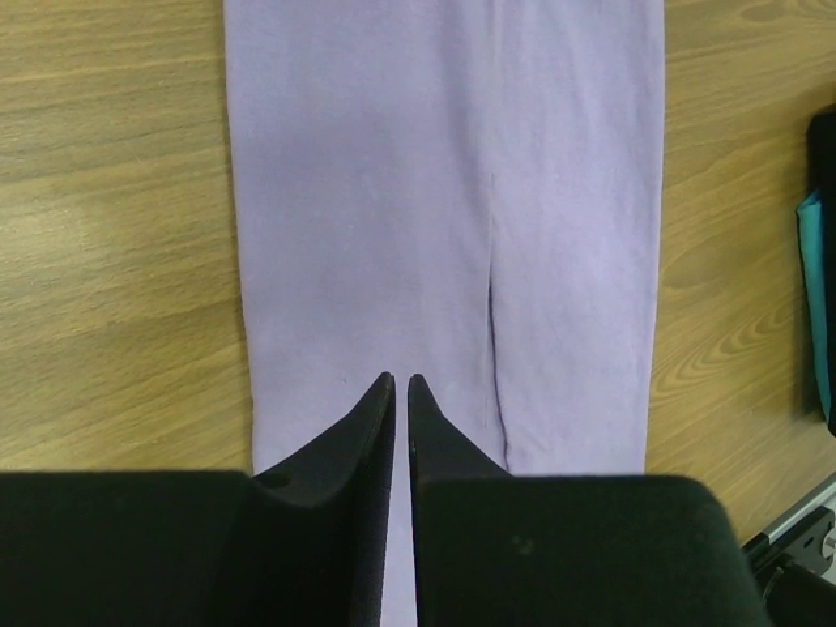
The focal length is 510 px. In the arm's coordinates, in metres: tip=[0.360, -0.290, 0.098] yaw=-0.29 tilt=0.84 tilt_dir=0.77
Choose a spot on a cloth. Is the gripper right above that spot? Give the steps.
Cloth: pixel (448, 162)
Going straight down, the gripper lands at: (317, 337)
Offset right in the picture ≈ 0.061 m
Offset up in the picture ≈ 0.076 m
Picture right, in the arm's axes = (cos(yaw), sin(yaw)) = (cos(-0.29), sin(-0.29)) = (0.958, -0.286)
Picture up, in the arm's axes = (-sin(yaw), cos(yaw)) = (0.286, 0.958)
Move = offset right · picture right + offset up · picture up = 0.061 · (0.958, -0.286) + 0.076 · (0.286, 0.958) = (0.080, 0.055) m
Goal = tip + move = (0.360, -0.290) + (0.080, 0.055) = (0.440, -0.235) m
Distance to move = √(0.080² + 0.055²) = 0.097 m
Lined up (within 0.02 m)? 0.097 ≥ 0.02, so no
